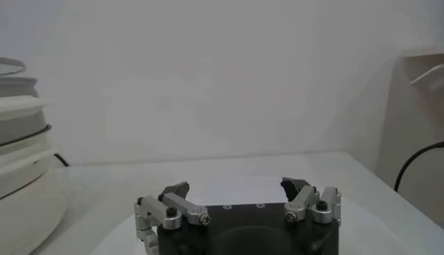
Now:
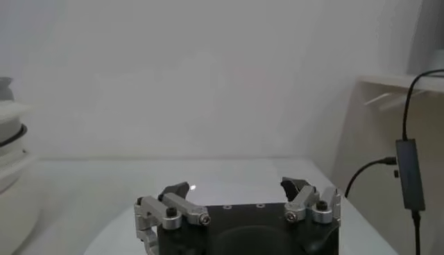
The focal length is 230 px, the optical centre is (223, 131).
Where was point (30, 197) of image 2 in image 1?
[55, 192]
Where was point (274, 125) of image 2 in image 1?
[303, 116]
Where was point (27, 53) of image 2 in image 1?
[59, 63]
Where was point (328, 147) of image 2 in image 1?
[368, 137]
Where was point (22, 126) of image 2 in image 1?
[47, 125]
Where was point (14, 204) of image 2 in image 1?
[39, 197]
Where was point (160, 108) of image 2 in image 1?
[182, 105]
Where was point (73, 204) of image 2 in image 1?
[99, 202]
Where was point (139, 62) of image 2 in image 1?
[158, 60]
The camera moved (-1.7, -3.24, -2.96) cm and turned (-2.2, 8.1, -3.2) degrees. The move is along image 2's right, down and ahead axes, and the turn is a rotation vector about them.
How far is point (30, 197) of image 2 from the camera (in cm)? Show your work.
Same point in image 1: (55, 192)
Lens distortion: small
Without the rotation = (55, 192) rotated by (2.2, -8.1, 3.2) degrees = (-2, 178)
Shift in x = -2 − 30 = -32 px
Pixels from centre = -2 − 223 = -225 px
Depth = (focal length × move right − pixels from centre × move ahead) ÷ shift = (230 × (-1.7) − (-225) × (-2.96)) ÷ (-32) = (-391 − 666) ÷ (-32) = -1057 ÷ (-32) = 33.0 cm
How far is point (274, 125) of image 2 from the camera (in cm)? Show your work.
Same point in image 1: (303, 116)
Lens distortion: small
Without the rotation = (303, 116) rotated by (2.2, -8.1, 3.2) degrees = (269, 111)
Shift in y = 111 − 125 = -14 px
Pixels from centre = 111 − 131 = -20 px
Depth = (focal length × move down − pixels from centre × move ahead) ÷ shift = (230 × (-3.24) − (-20) × (-2.96)) ÷ (-14) = (-745.2 − 59.2) ÷ (-14) = -804.4 ÷ (-14) = 57.5 cm
